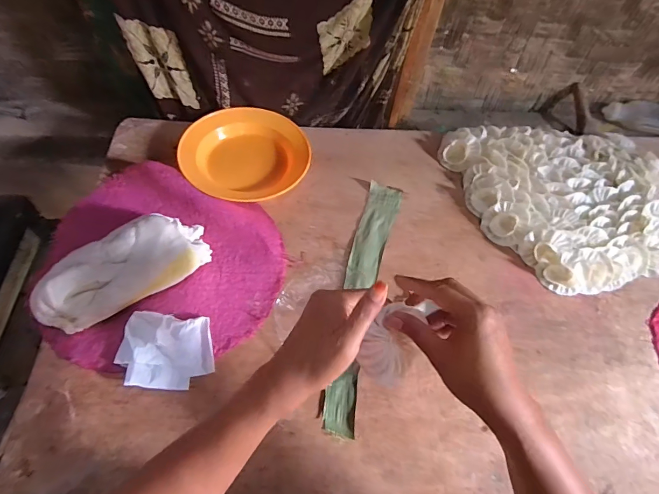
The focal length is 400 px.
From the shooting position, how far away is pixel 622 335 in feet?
2.017

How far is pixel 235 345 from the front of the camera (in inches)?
21.48

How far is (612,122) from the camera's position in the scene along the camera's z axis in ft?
3.145

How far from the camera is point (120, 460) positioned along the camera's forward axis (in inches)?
18.39

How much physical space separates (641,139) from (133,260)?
3.470 ft

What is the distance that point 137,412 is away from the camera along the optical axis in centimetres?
49.6

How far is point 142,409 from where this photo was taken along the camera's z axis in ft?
1.632

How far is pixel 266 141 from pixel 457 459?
585 millimetres

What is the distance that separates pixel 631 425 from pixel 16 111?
124.4 cm

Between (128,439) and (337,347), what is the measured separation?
328 mm

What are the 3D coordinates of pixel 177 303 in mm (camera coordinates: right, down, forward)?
(-213, 80, 562)

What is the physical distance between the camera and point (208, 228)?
63.6cm

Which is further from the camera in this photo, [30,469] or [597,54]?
[597,54]

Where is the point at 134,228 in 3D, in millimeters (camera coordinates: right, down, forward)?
(-255, -24, 525)

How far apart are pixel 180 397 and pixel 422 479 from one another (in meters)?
0.317

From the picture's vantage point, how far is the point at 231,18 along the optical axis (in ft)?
2.060

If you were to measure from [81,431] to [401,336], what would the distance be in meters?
0.401

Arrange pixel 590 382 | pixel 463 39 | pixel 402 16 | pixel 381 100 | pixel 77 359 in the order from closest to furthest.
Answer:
pixel 77 359 < pixel 590 382 < pixel 402 16 < pixel 381 100 < pixel 463 39

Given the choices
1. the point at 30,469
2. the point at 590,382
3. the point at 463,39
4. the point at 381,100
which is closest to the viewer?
the point at 30,469

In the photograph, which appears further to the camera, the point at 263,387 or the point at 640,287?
the point at 640,287

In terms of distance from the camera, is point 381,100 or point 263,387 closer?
point 263,387

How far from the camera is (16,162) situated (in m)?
0.969

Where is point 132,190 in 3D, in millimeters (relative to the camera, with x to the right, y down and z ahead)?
(-327, -94, 666)
